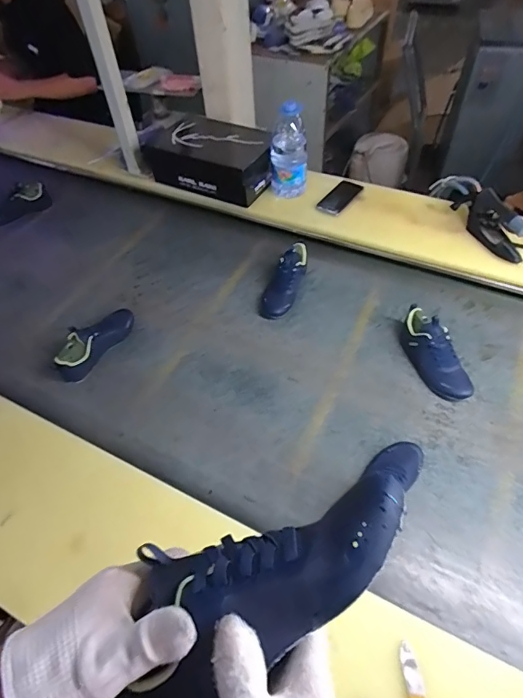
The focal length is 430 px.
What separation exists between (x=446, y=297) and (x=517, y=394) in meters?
0.295

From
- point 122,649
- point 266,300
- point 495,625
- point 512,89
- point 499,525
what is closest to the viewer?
point 122,649

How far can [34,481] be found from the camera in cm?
83.2

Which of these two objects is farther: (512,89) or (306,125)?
(306,125)

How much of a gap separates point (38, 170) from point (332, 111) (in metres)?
1.746

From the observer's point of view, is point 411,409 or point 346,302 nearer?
point 411,409

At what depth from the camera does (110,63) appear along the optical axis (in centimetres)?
121.3

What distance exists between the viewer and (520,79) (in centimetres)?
183.5

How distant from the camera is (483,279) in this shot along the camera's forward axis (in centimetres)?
109.9

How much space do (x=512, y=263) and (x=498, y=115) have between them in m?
1.237

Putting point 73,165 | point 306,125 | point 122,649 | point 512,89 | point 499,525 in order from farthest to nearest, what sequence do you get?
point 306,125, point 512,89, point 73,165, point 499,525, point 122,649

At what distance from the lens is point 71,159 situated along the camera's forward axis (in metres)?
1.480

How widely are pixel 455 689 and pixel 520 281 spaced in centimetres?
86.8

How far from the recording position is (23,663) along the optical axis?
25.4cm

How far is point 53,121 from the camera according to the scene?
5.337 ft

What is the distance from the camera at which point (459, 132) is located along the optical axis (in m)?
2.019

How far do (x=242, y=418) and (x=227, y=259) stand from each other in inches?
20.37

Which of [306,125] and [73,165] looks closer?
[73,165]

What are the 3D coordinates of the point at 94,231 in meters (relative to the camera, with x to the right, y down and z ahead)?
(-0.496, -0.350, 1.290)

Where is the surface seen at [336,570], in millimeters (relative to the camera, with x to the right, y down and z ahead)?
(45, 132, 259)

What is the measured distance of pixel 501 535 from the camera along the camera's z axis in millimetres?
730

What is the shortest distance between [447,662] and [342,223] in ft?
3.343

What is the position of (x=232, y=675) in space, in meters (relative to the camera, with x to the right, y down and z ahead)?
(-0.016, 0.181, 0.240)
